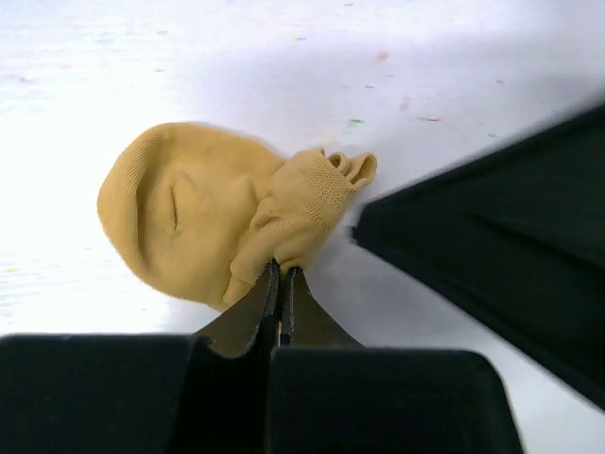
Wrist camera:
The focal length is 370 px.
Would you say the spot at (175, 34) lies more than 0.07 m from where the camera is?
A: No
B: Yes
B
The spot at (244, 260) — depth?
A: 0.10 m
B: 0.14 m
B
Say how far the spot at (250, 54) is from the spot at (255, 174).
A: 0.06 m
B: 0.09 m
A
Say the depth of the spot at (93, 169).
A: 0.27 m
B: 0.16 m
B
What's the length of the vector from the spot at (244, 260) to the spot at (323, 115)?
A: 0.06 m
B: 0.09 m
B
